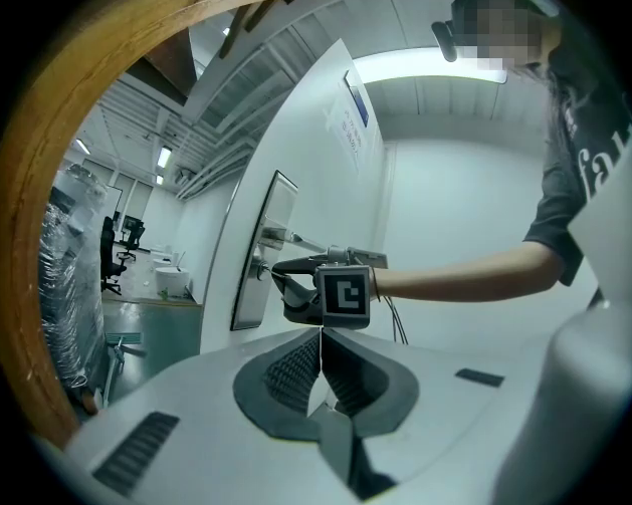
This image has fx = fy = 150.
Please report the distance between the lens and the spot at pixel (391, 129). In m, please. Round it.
1.06
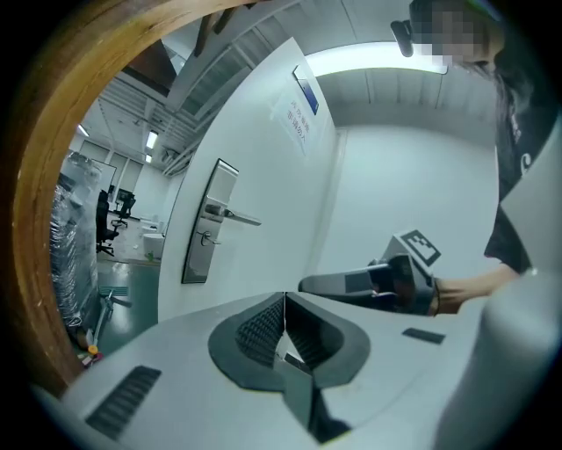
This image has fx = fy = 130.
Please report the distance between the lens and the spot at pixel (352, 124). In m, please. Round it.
0.99
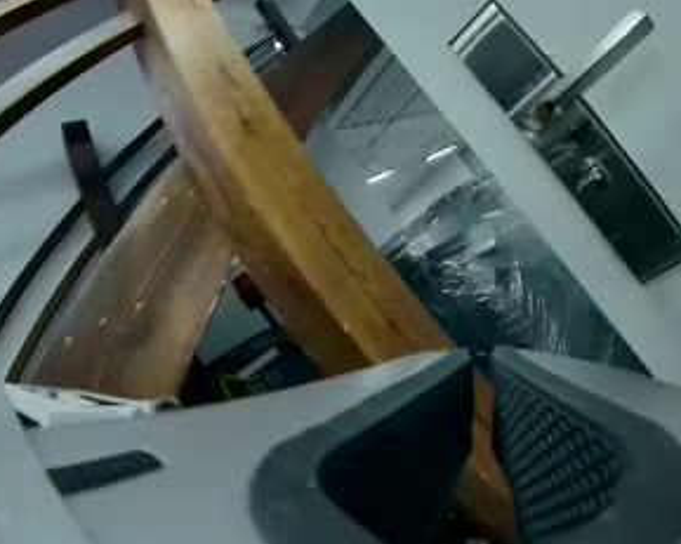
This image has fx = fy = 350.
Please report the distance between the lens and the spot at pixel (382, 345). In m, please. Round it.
0.56
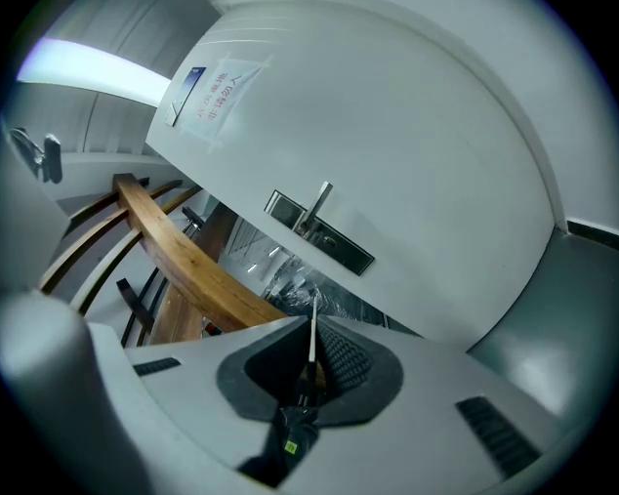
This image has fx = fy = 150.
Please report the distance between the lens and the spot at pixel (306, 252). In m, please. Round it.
0.43
